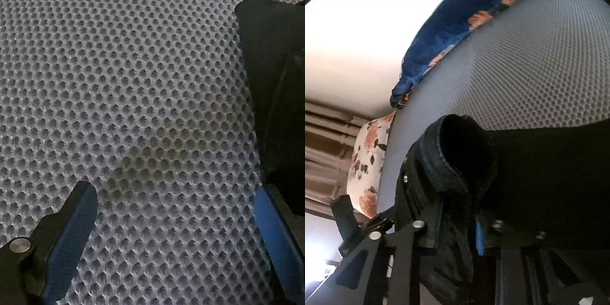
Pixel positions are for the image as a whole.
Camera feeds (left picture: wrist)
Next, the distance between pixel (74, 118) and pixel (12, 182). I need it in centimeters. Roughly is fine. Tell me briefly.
A straight line from pixel (74, 118) to pixel (12, 182) would be 5 centimeters long.

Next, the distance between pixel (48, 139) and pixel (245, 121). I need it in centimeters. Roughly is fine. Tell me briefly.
A straight line from pixel (48, 139) to pixel (245, 121) would be 11 centimeters long.

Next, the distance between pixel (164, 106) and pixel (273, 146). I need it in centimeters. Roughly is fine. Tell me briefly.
A straight line from pixel (164, 106) to pixel (273, 146) would be 6 centimeters long.

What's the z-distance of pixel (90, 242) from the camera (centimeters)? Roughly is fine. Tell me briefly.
Pixel (90, 242) has a depth from the camera of 13 centimeters.

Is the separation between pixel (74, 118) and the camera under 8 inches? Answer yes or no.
Yes

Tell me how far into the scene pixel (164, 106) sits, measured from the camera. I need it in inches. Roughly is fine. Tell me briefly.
Relative to the camera, pixel (164, 106) sits at a depth of 6 inches.

